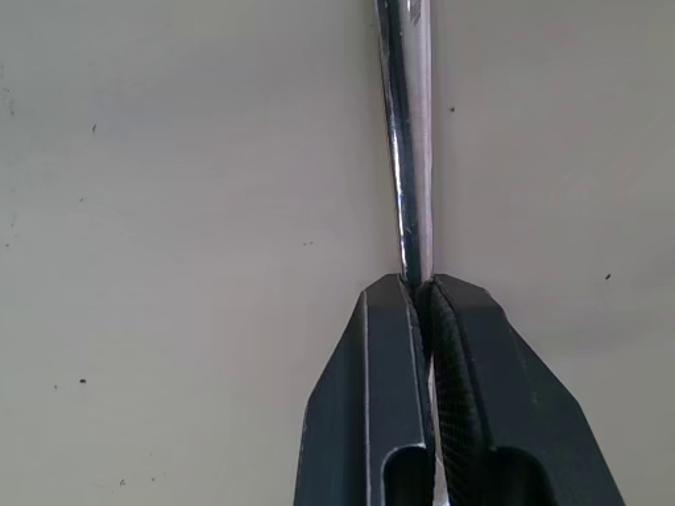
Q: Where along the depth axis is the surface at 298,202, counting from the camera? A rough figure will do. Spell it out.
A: One hundred five millimetres
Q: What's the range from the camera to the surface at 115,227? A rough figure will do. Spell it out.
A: One hundred eleven millimetres
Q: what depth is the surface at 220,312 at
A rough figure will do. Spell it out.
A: One hundred nine millimetres
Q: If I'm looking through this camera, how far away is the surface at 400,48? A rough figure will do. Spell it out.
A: Ninety-four millimetres
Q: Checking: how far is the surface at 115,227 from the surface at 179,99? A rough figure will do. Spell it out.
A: Thirty-one millimetres
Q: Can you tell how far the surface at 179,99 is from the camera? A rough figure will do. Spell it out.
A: One hundred eight millimetres
